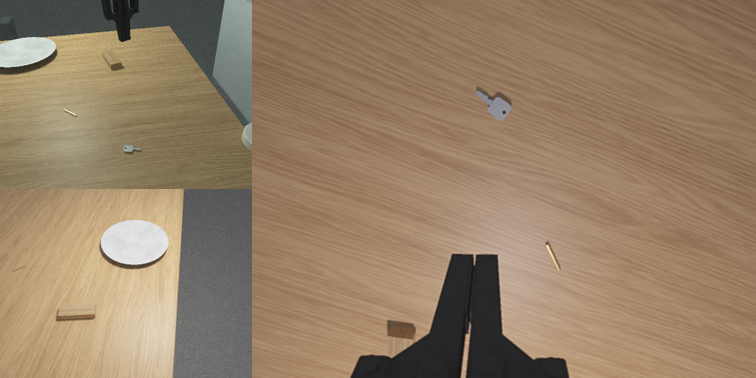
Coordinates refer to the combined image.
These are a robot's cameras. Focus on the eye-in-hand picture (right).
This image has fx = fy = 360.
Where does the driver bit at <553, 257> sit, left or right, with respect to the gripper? Right
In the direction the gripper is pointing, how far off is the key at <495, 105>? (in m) 0.258 m
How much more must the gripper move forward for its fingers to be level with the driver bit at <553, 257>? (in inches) 9.6 in
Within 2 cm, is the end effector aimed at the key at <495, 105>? No
